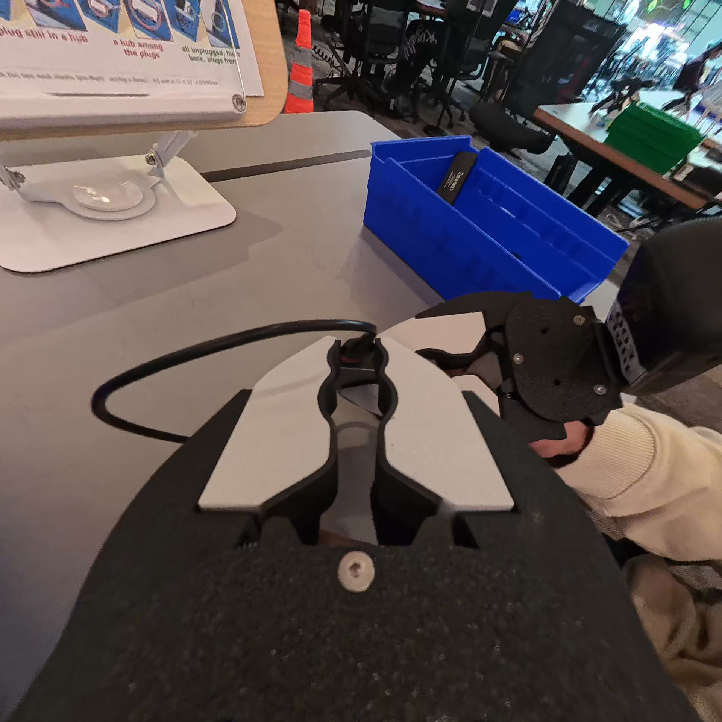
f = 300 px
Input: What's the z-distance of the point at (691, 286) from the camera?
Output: I'd estimate 0.092 meters.
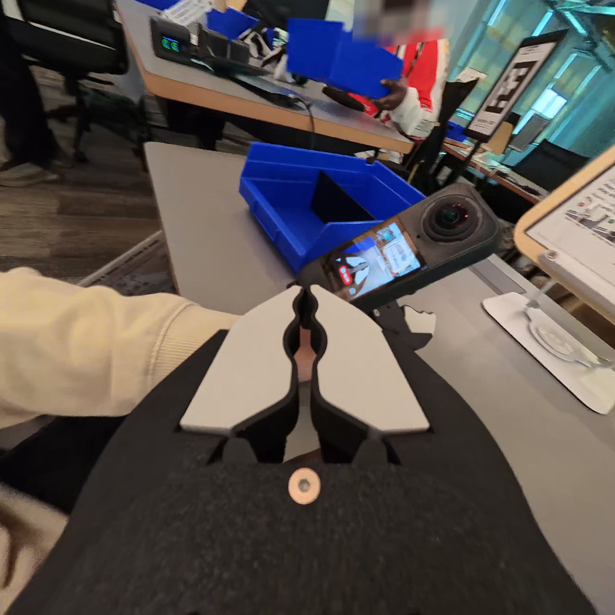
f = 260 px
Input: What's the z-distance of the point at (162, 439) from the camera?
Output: I'd estimate 0.060 meters.
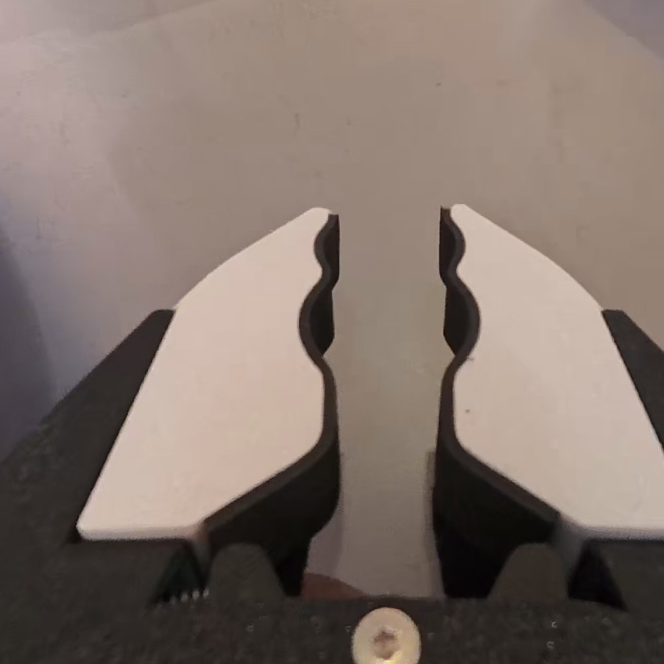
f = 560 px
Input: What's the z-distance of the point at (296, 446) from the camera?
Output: I'd estimate 0.075 meters.
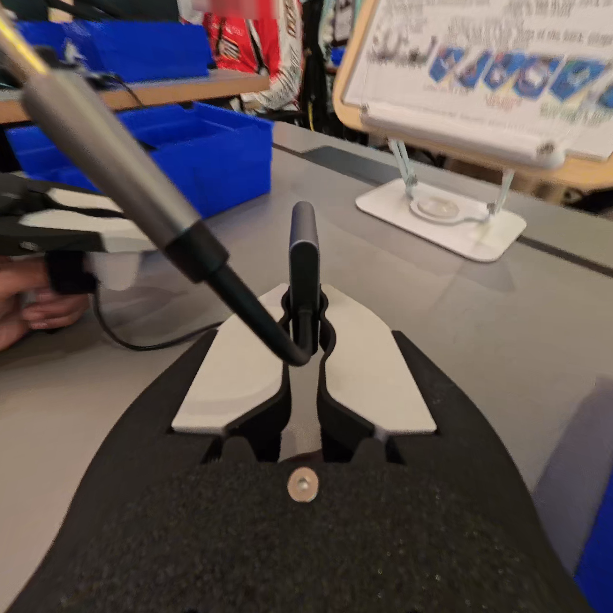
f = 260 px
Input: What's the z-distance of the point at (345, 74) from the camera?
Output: I'd estimate 0.337 meters.
